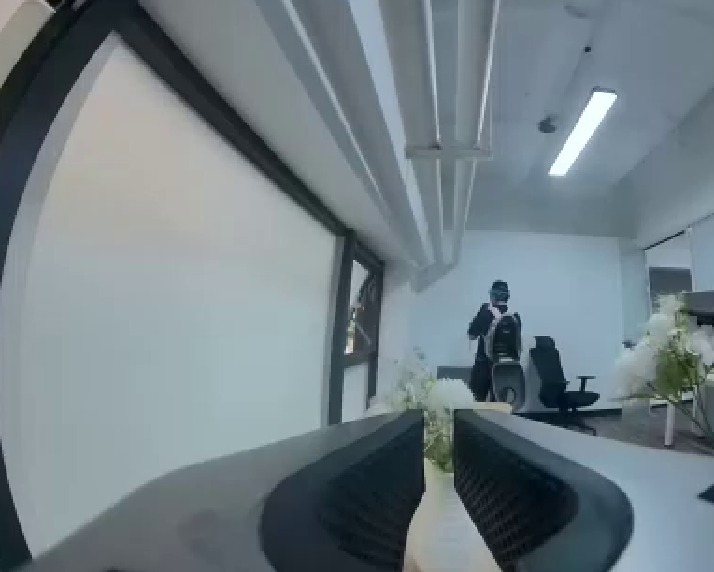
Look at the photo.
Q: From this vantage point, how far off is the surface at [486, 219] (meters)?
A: 3.344 m
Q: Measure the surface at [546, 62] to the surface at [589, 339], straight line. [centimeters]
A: 301.6 cm
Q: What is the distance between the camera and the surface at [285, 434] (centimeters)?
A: 139.5 cm
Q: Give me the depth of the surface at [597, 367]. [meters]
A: 2.514 m
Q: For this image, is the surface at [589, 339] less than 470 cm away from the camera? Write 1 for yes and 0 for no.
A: 1
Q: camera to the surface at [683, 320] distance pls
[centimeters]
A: 19.9 cm
